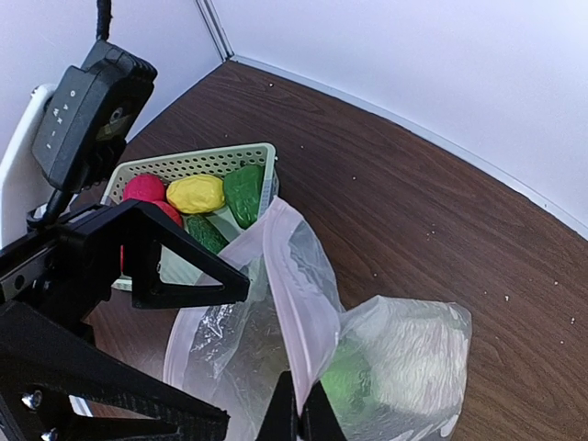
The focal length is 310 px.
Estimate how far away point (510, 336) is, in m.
0.308
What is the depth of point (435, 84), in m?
0.413
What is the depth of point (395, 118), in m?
0.508
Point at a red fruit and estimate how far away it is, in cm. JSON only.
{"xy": [145, 187], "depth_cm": 45.8}
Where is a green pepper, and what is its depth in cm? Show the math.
Position in the image: (242, 187)
Opposite edges: (237, 222), (245, 165)
Apparent size = √((245 - 237)² + (222 - 165)²) = 58 px
Physical size ≈ 7.9 cm
Distance from the camera = focal length · physical size / apparent size = 310 · 7.9 / 58 = 42.2 cm
